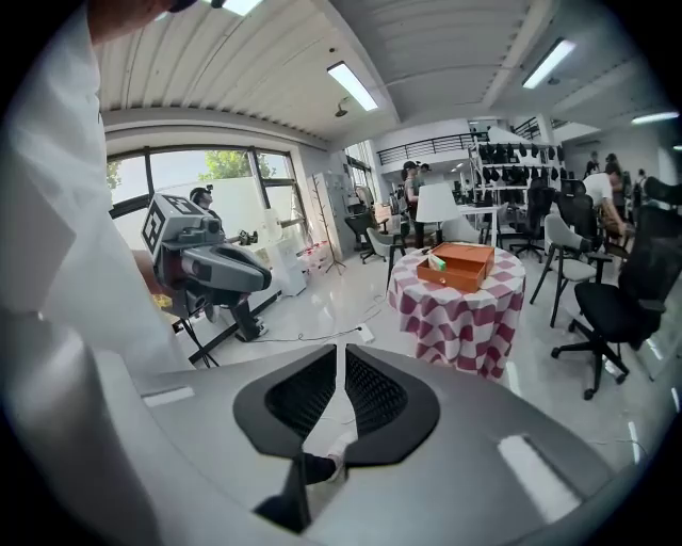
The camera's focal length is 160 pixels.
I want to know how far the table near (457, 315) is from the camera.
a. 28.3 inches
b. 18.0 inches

b

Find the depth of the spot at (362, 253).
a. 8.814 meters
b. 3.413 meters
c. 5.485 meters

b

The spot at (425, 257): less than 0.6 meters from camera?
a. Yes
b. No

b

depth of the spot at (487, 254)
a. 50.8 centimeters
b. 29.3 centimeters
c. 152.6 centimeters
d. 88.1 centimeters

a

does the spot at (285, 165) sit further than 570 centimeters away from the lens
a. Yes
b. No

b

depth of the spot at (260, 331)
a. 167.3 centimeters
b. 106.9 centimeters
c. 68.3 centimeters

a

